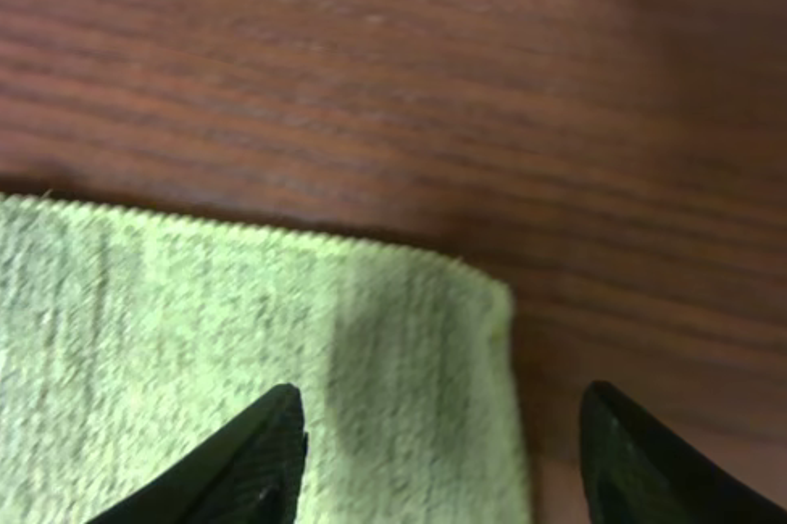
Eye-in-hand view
To point the jaws dead-on at the light green cloth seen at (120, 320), how much should they move horizontally and vertically in the tool frame? Roughly is fine. Write numbers in words.
Left seven centimetres; up one centimetre
Please estimate how far the light green cloth lies ahead of the gripper tips along its pointing axis. Roughly is fine. Write numbers in words.
Two centimetres
